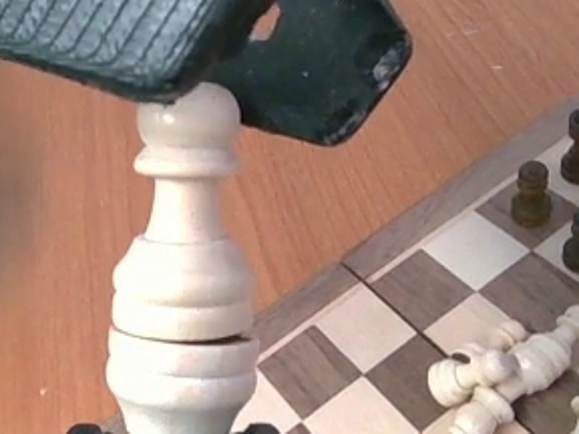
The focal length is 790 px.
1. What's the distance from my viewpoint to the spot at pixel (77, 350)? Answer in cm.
37.1
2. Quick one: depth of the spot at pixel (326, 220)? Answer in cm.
39.8
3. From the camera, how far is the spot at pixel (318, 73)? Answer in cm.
9.1
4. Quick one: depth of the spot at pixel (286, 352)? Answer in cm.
32.2
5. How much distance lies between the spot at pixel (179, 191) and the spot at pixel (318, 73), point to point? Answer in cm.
2.1
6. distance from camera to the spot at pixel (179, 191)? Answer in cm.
8.6
